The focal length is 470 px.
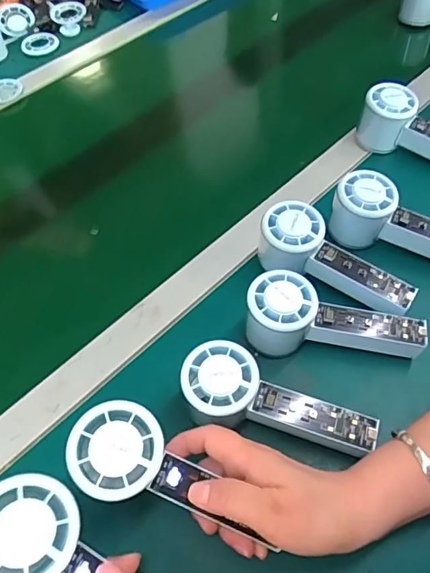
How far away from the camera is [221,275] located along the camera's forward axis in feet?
1.575

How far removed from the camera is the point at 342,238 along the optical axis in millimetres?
480

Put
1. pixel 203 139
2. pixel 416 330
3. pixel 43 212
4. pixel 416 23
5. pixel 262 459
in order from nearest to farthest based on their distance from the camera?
1. pixel 262 459
2. pixel 416 330
3. pixel 416 23
4. pixel 43 212
5. pixel 203 139

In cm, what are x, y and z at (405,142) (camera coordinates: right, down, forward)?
(22.5, -17.0, 54.2)

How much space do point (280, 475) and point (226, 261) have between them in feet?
0.822

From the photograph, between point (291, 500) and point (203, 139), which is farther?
point (203, 139)

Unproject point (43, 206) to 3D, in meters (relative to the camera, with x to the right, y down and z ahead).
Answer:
(-0.413, -0.194, 1.149)

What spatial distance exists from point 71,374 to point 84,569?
185mm

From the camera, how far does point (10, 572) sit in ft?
0.803

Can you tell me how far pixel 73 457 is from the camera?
288 millimetres

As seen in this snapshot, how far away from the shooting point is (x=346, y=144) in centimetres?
57.0

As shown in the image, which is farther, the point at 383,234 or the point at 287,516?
the point at 383,234

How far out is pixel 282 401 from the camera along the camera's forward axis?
35.7 centimetres

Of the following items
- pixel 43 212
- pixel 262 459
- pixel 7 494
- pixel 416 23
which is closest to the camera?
pixel 7 494

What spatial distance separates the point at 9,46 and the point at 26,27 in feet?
0.150

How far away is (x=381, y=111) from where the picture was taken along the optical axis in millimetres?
522

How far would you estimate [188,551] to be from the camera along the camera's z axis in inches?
13.34

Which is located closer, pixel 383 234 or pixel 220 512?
pixel 220 512

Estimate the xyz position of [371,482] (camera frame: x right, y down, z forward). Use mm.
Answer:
(102, 127, 299)

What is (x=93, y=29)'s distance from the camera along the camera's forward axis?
765 mm

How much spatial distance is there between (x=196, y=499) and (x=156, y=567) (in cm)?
8.2

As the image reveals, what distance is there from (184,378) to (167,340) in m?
0.088

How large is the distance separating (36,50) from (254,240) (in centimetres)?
51.2
